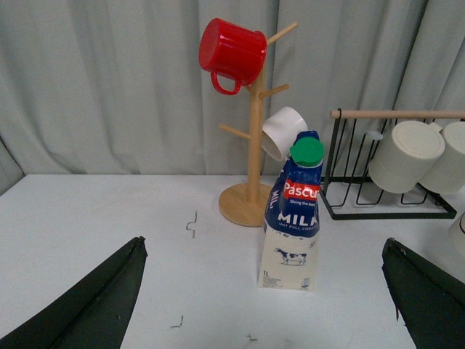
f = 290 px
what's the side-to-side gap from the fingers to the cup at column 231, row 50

The arm's lateral step to align the jaws with the cup at column 231, row 50 is 10 millimeters left.

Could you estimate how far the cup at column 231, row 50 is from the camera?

The z-distance from the camera to the cup at column 231, row 50 is 360 millimeters.

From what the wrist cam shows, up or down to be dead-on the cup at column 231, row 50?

In image space, the end effector points at the cup at column 231, row 50 after moving up.

